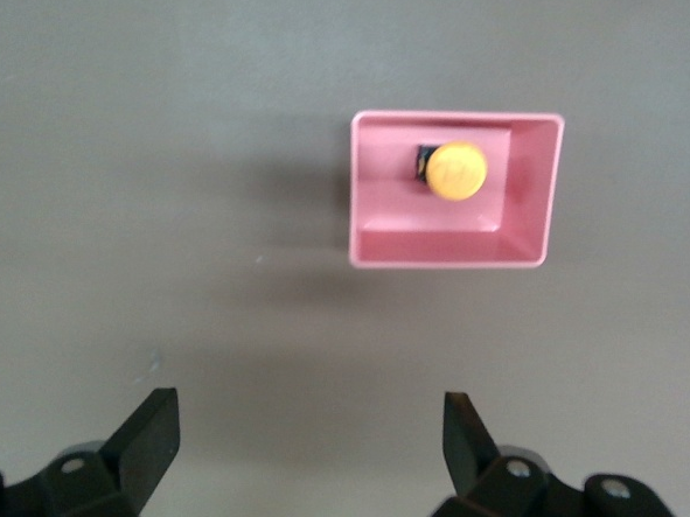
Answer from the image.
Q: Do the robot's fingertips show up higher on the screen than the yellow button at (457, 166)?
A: No.
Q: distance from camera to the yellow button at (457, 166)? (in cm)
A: The z-distance from the camera to the yellow button at (457, 166) is 29.9cm.
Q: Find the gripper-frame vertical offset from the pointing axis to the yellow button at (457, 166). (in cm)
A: For the arm to point straight at the yellow button at (457, 166), its up/down shift in the gripper's own frame is 9.1cm up.
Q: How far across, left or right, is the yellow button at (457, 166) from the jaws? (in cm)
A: The side offset from the fingertips to the yellow button at (457, 166) works out to 8.6cm right.
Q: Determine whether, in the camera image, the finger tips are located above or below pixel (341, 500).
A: In the camera image, the finger tips are above pixel (341, 500).
